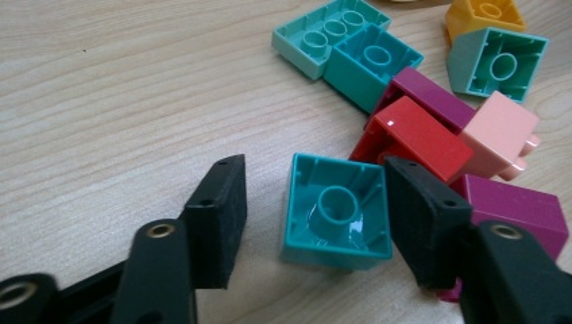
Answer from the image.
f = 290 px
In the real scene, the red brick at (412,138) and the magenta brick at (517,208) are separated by 1.5 inches, point to point.
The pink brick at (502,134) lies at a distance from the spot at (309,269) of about 3.3 inches.
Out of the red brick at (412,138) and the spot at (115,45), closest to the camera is the red brick at (412,138).
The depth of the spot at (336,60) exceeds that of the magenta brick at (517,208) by 1.8 inches.
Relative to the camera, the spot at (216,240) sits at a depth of 2.7 inches.
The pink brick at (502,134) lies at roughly 4.2 inches from the camera.
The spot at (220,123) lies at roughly 5.1 inches from the camera.
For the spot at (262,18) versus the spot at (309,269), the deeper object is the spot at (262,18).
